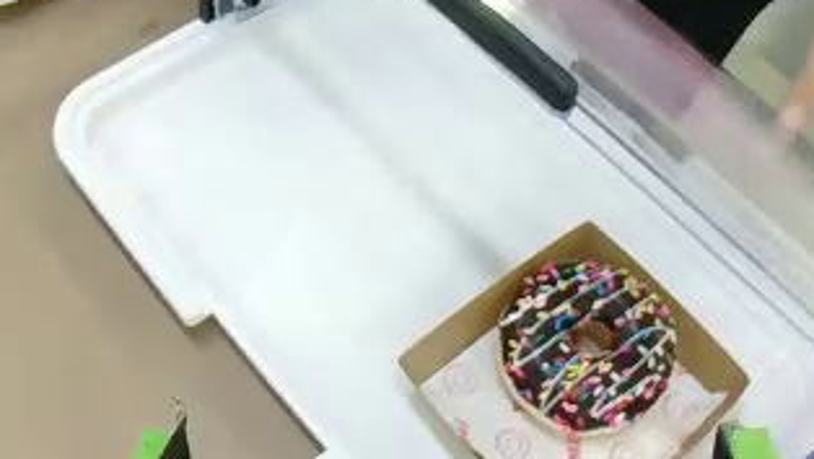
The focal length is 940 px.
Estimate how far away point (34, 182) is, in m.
0.55
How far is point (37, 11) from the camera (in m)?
0.62
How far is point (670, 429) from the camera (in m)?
0.47
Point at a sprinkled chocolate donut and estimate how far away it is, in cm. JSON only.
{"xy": [584, 330], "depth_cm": 48.6}
